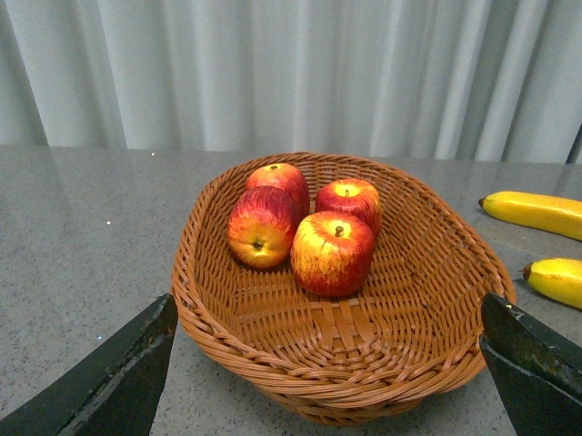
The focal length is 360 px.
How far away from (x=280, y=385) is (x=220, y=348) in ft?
0.12

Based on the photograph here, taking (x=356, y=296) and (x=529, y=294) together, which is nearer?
(x=356, y=296)

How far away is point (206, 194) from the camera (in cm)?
35.9

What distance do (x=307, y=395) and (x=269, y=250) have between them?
0.538 feet

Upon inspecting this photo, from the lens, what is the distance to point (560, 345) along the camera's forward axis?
7.6 cm

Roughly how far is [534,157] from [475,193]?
227 mm

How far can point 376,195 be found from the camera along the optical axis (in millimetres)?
352

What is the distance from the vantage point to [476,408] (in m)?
0.23

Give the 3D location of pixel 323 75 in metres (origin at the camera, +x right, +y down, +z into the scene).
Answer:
(0.055, -0.252, 0.617)

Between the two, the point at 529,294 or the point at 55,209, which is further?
the point at 55,209

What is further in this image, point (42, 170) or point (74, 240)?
point (42, 170)

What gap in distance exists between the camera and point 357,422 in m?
0.21

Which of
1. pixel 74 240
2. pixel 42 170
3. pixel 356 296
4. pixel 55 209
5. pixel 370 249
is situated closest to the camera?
pixel 370 249

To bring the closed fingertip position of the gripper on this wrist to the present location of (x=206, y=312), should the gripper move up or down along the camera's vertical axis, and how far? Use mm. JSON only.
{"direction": "down", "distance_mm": 31}

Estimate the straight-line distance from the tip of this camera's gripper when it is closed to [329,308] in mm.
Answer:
202

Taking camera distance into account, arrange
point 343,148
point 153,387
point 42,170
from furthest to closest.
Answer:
point 343,148 → point 42,170 → point 153,387

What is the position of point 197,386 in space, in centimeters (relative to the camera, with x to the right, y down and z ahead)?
(-6.3, 11.0, 24.4)

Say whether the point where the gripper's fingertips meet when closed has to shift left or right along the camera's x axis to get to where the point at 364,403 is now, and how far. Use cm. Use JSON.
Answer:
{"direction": "right", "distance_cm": 2.5}

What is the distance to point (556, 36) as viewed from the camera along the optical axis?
0.57 meters

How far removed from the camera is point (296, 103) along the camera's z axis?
2.060 ft

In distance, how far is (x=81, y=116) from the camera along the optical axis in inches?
26.14

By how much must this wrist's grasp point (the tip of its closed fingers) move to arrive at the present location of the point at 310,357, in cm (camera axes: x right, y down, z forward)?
(0.5, 7.2, 15.1)

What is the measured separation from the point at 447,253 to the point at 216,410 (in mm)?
217

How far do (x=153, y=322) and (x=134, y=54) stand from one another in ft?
2.11

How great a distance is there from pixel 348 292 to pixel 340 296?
0.52 inches

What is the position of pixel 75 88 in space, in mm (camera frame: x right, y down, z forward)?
(-382, -240, 639)

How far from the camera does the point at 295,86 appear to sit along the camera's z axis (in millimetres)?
616
